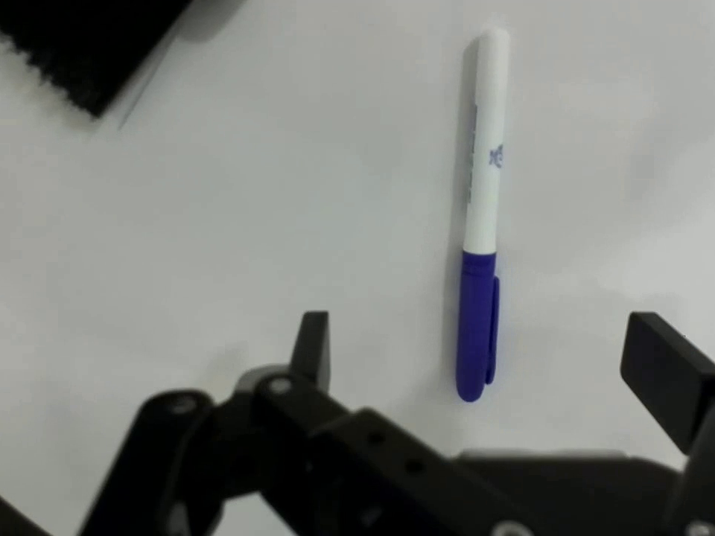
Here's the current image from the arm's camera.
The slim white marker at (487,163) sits 7.7 inches from the camera.
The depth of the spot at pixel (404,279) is 8.5 inches.
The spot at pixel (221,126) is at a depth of 7.7 inches.
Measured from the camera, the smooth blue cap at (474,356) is 8.6 inches away.
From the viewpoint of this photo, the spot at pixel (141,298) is 8.5 inches away.
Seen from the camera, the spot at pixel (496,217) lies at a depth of 8.0 inches.
